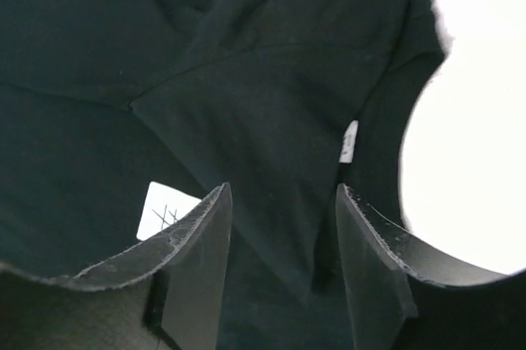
(1) Which direction, left or right, do you sweep the white tag at <350, 134> to get it farther from the gripper, as the camera sees it?
Solution: right
(2) Suppose the photo fades out column by column, beginning on the left. Is the white tag at <350, 134> gone before the middle of the picture?
Solution: no
